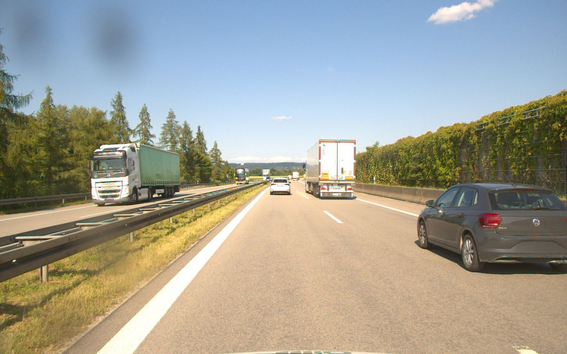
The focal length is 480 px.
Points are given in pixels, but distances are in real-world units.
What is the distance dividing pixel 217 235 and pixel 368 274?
18.5 feet

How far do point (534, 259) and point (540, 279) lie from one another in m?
0.93

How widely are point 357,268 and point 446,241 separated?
2060 mm

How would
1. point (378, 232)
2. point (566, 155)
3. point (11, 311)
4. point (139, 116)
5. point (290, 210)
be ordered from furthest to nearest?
1. point (139, 116)
2. point (290, 210)
3. point (566, 155)
4. point (378, 232)
5. point (11, 311)

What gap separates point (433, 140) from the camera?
102 feet

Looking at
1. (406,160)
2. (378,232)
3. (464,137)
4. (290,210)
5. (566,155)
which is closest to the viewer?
(378,232)

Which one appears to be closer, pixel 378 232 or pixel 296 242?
pixel 296 242

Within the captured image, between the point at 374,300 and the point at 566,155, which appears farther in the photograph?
the point at 566,155

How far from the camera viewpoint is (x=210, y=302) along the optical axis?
230 inches

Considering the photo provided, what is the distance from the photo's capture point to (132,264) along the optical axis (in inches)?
304

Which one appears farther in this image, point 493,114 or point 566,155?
point 493,114

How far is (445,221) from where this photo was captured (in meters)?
9.34

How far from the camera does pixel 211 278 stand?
7207 millimetres

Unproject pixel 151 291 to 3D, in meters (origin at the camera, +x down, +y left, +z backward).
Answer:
(1.48, 1.82, -6.34)

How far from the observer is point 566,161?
58.3 feet

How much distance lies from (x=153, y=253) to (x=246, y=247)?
2.21 meters

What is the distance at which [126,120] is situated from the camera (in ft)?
192

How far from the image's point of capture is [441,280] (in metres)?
7.07

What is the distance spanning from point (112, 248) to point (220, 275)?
10.5 feet

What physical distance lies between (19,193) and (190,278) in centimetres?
3118

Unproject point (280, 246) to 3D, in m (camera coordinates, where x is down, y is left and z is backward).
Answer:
(1.51, 0.18, -10.42)

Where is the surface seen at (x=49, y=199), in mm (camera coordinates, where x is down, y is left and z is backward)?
(1644, 15996, -31946)

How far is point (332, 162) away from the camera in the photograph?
32884 mm
